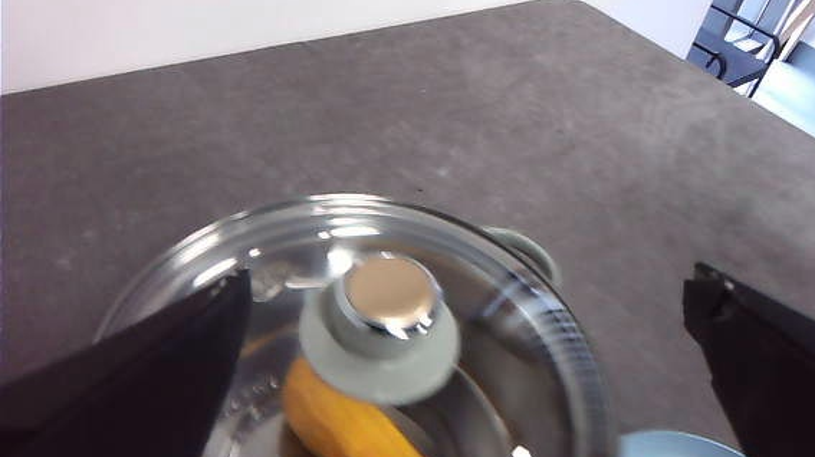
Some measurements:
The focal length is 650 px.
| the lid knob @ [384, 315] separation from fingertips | 15 cm |
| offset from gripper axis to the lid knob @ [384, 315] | left 4 cm; down 8 cm |
